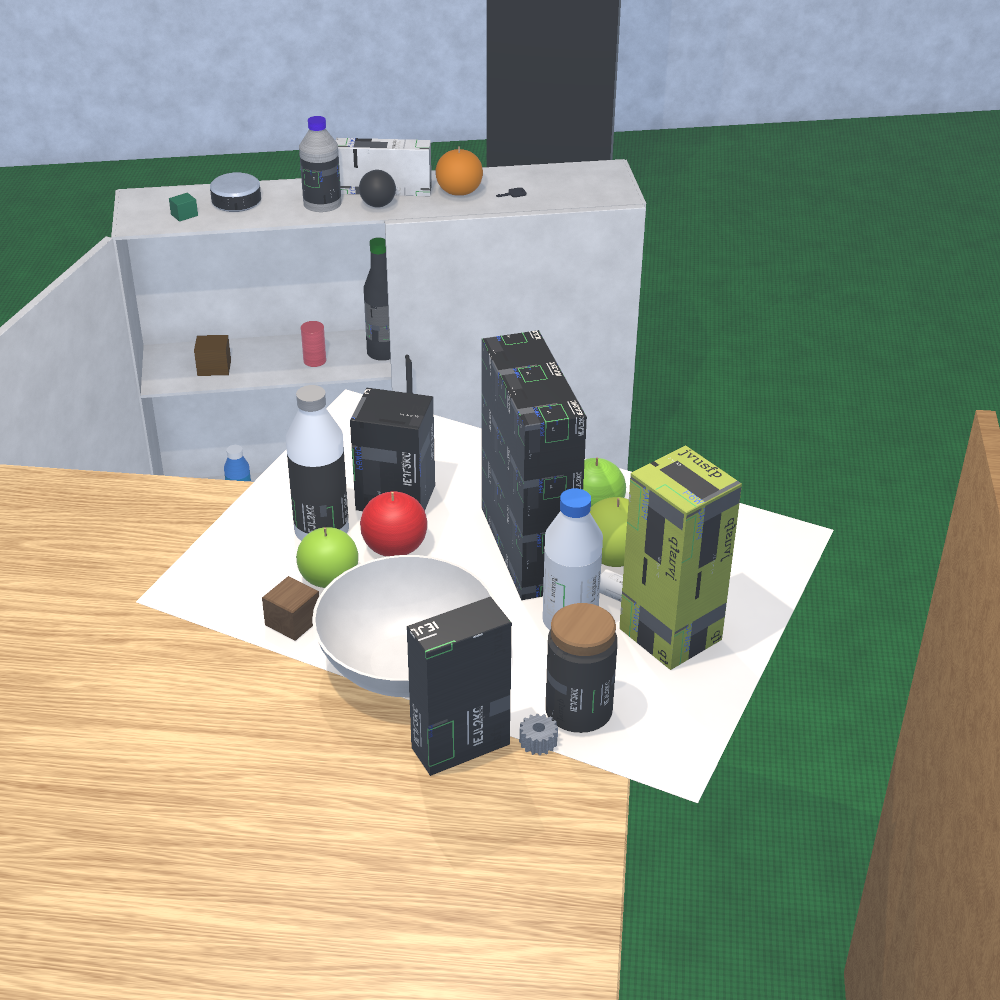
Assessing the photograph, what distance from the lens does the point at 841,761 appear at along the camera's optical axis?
260.8 centimetres

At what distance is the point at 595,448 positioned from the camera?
3047 millimetres

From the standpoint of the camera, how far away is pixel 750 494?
316.0 centimetres

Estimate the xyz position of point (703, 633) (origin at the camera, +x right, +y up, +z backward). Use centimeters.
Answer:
(20.3, -13.3, -159.2)

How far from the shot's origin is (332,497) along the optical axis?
170.1 centimetres

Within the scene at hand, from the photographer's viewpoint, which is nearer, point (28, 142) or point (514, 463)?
point (514, 463)

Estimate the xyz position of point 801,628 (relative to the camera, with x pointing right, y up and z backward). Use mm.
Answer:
(540, -230, -2856)

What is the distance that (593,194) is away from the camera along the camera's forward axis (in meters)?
2.776

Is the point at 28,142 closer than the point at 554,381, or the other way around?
the point at 554,381

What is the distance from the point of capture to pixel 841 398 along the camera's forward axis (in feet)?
11.230

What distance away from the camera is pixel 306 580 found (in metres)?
1.672

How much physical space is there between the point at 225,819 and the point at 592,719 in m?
0.351

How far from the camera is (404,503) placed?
169.1 centimetres

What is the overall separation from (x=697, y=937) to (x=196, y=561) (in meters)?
1.047

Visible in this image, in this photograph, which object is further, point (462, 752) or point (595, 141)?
point (595, 141)

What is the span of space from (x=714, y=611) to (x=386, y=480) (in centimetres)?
39.7

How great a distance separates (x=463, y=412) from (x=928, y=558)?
3.016 feet
